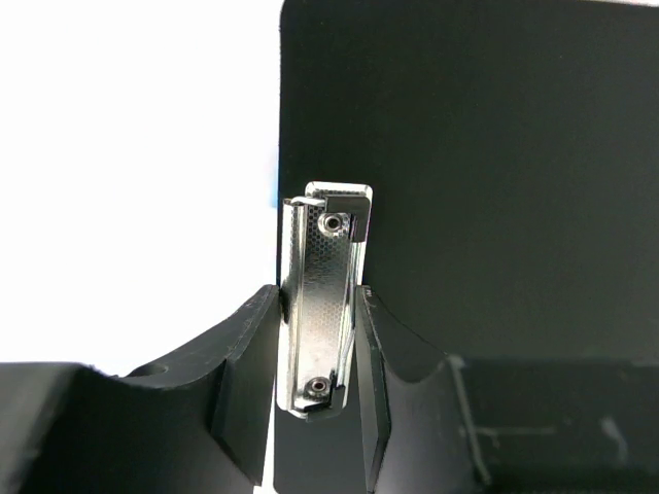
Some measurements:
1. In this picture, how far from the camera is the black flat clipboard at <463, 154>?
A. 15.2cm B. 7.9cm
A
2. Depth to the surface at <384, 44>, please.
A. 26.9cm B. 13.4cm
B
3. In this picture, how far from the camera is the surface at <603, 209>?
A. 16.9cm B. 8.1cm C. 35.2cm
A
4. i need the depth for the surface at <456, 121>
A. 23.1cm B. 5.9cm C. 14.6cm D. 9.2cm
C
